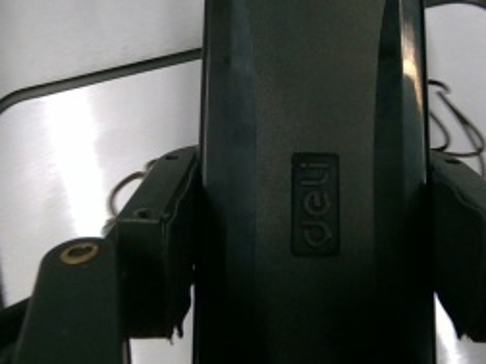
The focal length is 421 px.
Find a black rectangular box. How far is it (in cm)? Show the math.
Pixel: (315, 155)
Edge pixels: (201, 153), (426, 153)
Size in the image = 426 - 201 = 225 px
Real size ≈ 4.3 cm
Depth = focal length * real size / size in the image = 421 * 4.3 / 225 = 8.0 cm
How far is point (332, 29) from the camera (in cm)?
8.1
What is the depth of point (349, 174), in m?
0.08
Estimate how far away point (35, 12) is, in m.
0.12
